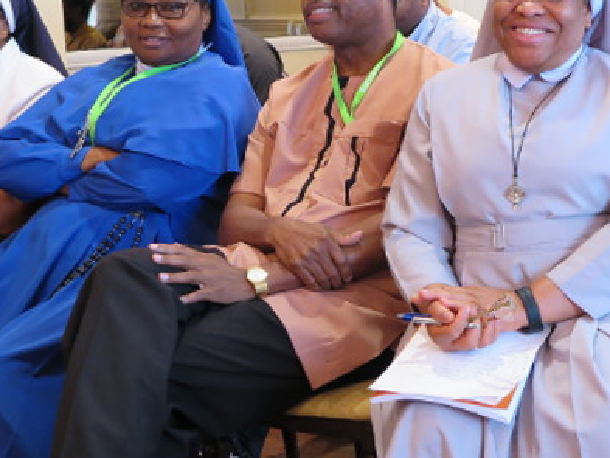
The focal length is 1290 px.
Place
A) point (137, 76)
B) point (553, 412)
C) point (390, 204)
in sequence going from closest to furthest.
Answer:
point (553, 412) < point (390, 204) < point (137, 76)

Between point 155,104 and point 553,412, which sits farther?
point 155,104

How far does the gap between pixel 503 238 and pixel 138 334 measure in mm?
724

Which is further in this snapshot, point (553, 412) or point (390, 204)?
point (390, 204)

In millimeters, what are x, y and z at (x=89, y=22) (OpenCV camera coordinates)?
(-1220, -1168, 7284)

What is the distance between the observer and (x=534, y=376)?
2.27 metres

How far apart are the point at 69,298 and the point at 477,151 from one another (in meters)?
0.99

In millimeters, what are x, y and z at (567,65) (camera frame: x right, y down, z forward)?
(512, -318, 2502)

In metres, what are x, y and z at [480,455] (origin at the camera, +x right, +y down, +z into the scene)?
(0.30, 0.39, 2.20)

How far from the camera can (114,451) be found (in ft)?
7.73

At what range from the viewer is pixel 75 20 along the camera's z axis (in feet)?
22.4

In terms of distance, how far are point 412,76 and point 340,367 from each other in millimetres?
671

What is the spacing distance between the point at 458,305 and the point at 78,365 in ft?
2.40

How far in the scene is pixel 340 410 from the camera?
256 cm

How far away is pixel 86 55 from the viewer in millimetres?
6647

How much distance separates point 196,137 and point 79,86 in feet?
1.46

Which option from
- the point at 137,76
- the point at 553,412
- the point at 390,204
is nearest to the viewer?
the point at 553,412

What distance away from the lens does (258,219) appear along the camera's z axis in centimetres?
283

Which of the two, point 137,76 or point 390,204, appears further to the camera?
point 137,76

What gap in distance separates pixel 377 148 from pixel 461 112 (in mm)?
303

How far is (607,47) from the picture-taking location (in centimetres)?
257

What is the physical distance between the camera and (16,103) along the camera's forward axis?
3385mm

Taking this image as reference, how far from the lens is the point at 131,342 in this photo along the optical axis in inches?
96.9
